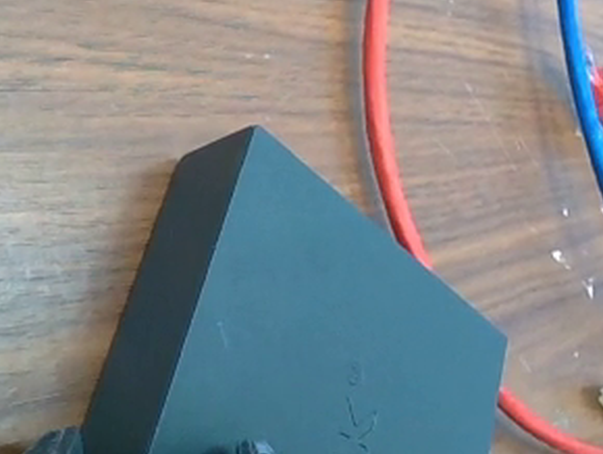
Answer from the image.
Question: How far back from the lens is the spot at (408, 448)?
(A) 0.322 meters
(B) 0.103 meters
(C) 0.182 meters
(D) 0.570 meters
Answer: (C) 0.182 meters

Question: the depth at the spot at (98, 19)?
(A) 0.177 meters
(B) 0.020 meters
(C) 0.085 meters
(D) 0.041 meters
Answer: (A) 0.177 meters

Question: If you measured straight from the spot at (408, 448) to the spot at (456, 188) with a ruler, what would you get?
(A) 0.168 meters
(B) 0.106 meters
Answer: (B) 0.106 meters

